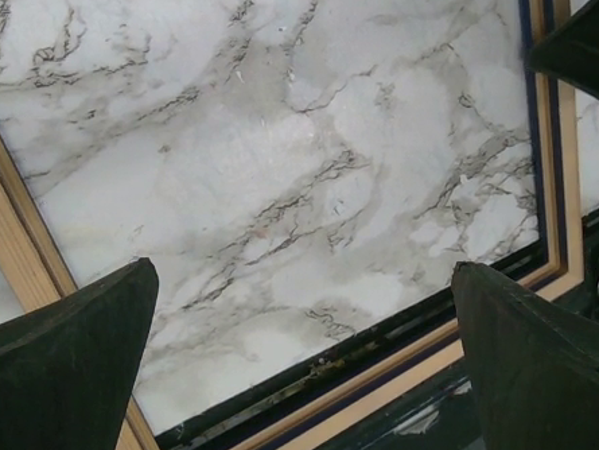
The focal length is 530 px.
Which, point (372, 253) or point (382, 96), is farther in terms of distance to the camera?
point (372, 253)

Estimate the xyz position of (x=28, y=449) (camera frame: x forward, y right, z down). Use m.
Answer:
(0.088, -0.044, 0.036)

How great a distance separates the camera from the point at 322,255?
1.020ft

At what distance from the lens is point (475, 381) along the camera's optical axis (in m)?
0.129

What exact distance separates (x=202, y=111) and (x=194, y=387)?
152 millimetres

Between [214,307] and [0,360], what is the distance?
0.208m

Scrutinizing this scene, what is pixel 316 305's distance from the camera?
0.320m

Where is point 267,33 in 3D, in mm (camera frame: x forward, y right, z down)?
(260, -16, -95)

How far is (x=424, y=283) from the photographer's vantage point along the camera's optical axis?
353mm

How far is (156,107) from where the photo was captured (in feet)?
0.813

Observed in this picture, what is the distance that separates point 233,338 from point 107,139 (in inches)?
5.06

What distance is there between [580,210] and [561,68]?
0.150 meters

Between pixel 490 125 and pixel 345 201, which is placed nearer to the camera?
pixel 345 201

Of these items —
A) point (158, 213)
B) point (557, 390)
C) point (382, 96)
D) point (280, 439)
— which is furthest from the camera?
point (280, 439)

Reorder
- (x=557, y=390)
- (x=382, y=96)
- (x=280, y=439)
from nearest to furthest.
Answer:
(x=557, y=390)
(x=382, y=96)
(x=280, y=439)

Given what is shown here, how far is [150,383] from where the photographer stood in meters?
0.287

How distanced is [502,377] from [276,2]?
0.696 feet

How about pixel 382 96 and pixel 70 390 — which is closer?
pixel 70 390

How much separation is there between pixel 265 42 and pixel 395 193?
0.120m

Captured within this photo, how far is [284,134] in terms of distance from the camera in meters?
0.279

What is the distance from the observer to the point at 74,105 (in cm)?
23.3

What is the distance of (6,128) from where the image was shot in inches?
8.85

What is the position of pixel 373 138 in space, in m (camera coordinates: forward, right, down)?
(0.303, 0.043, -0.050)
